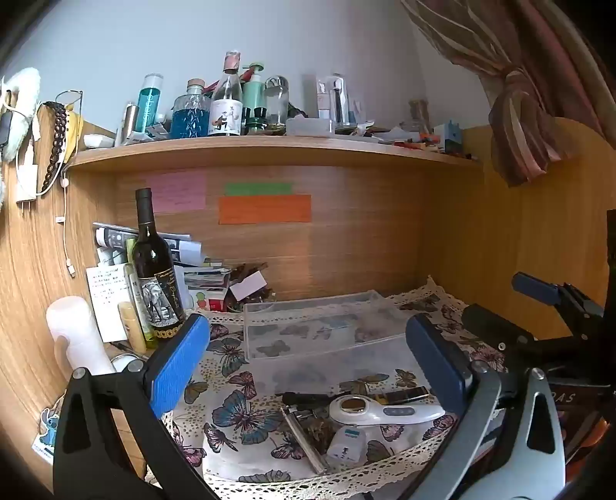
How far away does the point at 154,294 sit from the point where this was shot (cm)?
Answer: That's 30.0 centimeters.
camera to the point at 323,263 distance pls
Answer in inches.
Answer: That's 22.3 inches.
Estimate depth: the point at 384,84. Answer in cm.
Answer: 51.4 centimeters, roughly.
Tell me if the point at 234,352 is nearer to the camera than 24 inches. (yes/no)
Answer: Yes.
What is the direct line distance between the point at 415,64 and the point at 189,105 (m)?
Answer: Somewhere around 0.673 meters.
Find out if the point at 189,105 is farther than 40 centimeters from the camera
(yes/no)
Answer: No.
